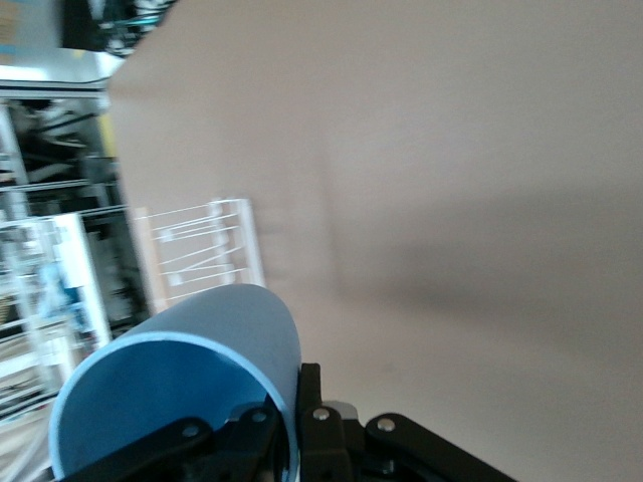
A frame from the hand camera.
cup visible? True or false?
true

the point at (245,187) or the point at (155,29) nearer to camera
the point at (245,187)

